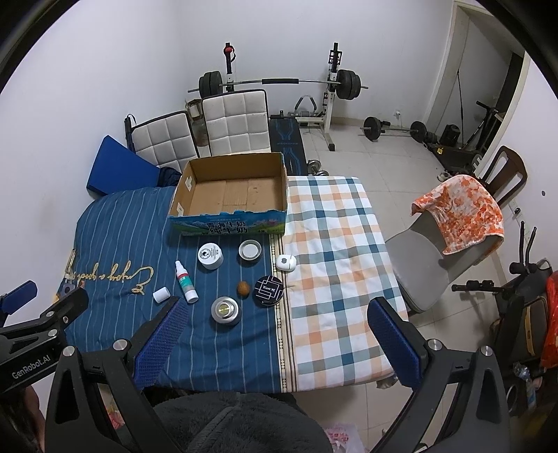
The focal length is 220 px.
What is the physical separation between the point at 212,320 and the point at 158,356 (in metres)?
0.465

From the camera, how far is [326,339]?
1.563 ft

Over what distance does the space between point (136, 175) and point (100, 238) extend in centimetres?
47.6

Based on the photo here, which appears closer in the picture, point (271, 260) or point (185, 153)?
point (271, 260)

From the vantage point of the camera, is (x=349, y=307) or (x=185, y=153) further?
(x=185, y=153)

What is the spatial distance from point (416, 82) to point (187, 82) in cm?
261.6

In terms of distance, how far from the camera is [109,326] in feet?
1.498

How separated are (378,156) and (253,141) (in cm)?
143.4

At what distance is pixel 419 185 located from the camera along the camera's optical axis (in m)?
1.794

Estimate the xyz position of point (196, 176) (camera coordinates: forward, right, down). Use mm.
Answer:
(732, -302, -219)

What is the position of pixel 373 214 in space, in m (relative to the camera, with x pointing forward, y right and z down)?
(0.675, 0.318, -0.069)

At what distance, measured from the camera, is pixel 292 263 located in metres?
0.573

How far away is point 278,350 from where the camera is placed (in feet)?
1.516

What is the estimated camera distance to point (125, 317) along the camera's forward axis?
48.2cm

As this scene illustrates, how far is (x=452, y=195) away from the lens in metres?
0.752

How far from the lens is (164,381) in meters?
0.402

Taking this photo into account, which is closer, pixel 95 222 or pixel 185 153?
pixel 95 222

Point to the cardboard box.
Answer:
[230,208]
